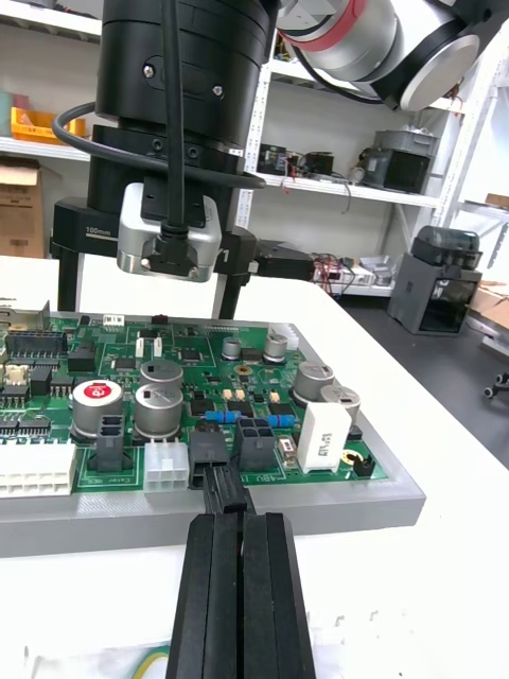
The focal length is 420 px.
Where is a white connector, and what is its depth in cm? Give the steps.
Position in the image: (164, 467)
Opposite edges: (166, 442), (166, 490)
Span in the image = 490 - 442 = 48 px
Real span: about 1.6 cm
Distance from the camera = focal length * real span / span in the image = 420 * 1.6 / 48 = 14.0 cm
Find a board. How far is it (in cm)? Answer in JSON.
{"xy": [265, 366], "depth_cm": 23.1}
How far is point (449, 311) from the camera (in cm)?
261.6
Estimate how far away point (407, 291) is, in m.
2.711
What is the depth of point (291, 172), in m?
2.551
